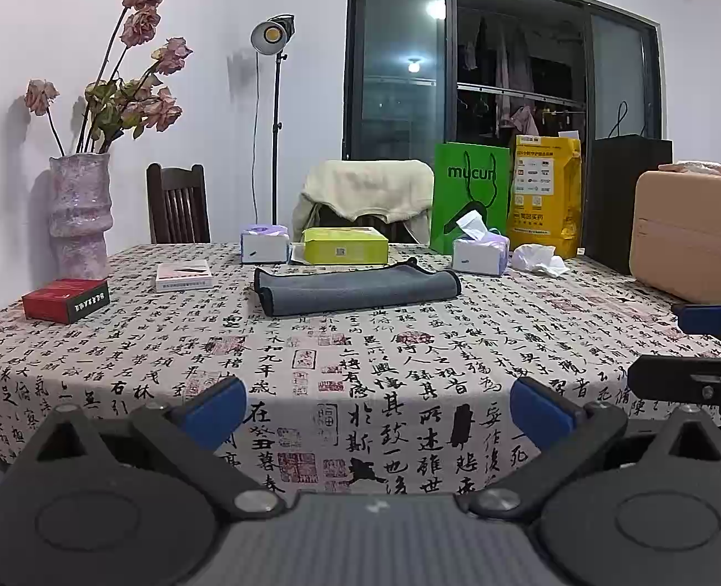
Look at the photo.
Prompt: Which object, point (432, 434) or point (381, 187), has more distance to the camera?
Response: Point (381, 187)

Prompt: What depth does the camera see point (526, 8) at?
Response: 7.8 ft

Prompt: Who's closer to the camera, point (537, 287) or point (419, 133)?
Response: Point (537, 287)

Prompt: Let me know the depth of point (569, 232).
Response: 3.2 ft

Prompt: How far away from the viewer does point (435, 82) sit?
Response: 7.7 ft

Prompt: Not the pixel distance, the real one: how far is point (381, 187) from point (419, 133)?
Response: 2.9 ft

